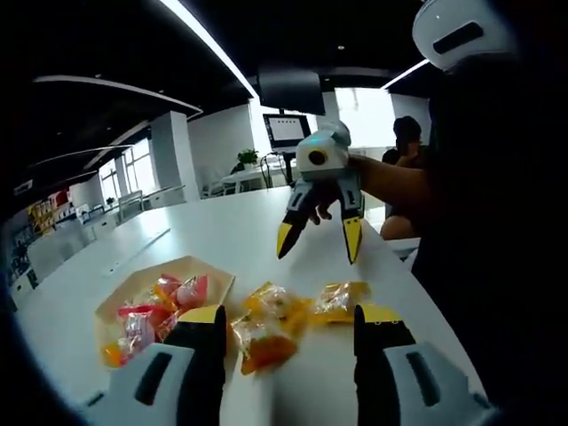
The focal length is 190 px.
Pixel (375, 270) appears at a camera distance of 22 centimeters.
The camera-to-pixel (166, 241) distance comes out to 42 centimeters.
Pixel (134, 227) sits 62 centimeters from the camera.
